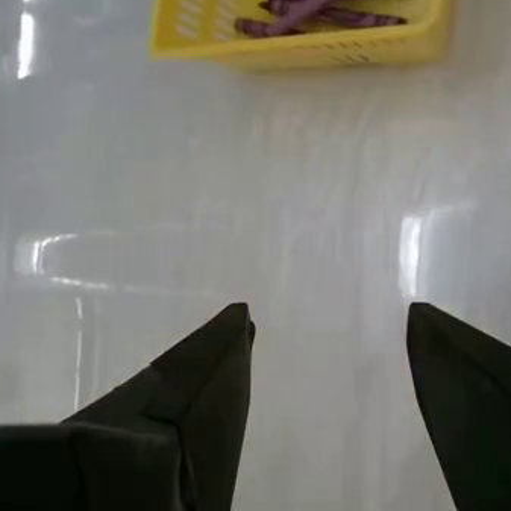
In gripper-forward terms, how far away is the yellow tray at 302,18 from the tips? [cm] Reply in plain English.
The yellow tray at 302,18 lies ahead of the gripper tips, along the gripper axis, by 18.2 centimeters.
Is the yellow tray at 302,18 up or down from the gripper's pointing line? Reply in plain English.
To aim directly at the yellow tray at 302,18, the end effector must shift, in its own frame, up.
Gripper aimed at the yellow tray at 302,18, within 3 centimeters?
no
